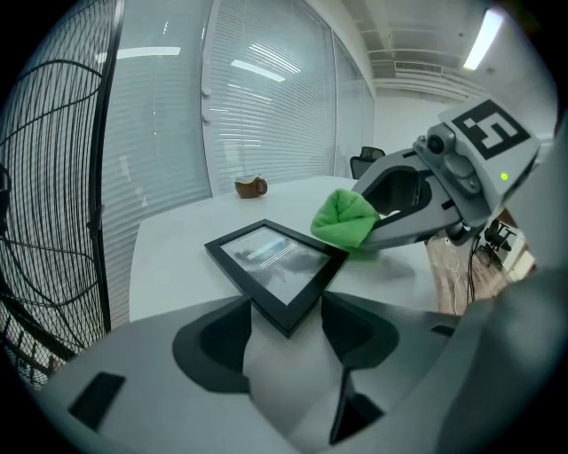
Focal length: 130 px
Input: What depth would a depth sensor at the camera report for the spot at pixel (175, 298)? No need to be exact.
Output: 4 inches
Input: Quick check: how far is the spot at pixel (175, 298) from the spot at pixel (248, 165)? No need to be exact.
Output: 22 inches
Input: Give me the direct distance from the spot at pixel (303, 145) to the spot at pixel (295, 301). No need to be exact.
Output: 34 inches
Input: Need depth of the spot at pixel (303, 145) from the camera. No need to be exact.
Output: 29 inches
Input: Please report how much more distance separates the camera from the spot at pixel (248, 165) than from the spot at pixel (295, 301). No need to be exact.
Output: 17 inches
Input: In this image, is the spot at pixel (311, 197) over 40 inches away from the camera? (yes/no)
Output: No
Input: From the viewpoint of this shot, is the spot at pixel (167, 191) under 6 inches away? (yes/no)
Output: No
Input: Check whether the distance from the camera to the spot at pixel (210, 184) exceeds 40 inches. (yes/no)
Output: No
